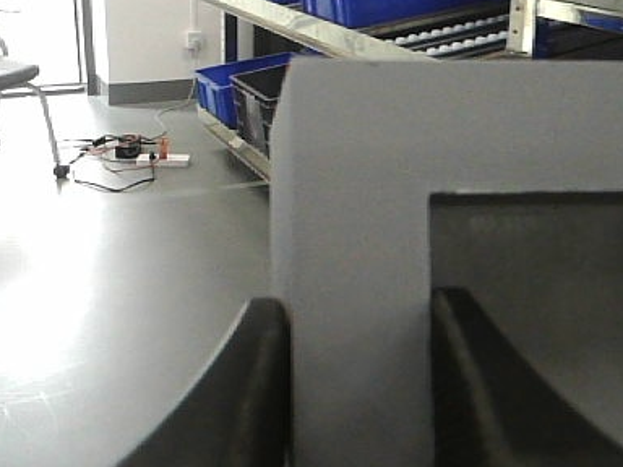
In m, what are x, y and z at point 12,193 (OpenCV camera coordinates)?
(-1.090, -0.150, 2.992)

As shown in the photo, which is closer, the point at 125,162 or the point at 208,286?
the point at 208,286

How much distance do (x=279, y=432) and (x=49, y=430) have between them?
5.919 ft

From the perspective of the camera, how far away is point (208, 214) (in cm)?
284.1

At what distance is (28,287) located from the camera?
235.9 cm

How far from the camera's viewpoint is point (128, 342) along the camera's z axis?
6.878ft

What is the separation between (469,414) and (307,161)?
3.7 centimetres

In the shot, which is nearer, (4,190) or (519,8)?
(519,8)

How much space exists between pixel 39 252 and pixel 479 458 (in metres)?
2.63

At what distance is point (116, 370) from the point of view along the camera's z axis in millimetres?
1981

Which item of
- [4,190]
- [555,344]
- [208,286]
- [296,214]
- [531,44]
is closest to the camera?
[296,214]

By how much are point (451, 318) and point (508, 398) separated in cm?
2.2

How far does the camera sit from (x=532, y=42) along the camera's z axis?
162.6 centimetres

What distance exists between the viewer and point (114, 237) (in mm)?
2666

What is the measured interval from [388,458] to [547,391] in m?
0.03

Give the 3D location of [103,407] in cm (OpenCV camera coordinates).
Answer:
(-45.8, 38.1, 185.2)

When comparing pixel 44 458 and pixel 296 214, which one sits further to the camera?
pixel 44 458

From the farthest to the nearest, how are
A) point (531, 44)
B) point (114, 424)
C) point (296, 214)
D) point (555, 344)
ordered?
point (114, 424) > point (531, 44) > point (555, 344) > point (296, 214)

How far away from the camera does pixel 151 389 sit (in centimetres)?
191.1

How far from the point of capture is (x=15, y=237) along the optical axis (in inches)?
104.65

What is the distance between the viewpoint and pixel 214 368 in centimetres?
9.8

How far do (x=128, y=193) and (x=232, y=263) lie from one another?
715 millimetres

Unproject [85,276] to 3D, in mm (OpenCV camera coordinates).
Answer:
(-664, 123, 2426)
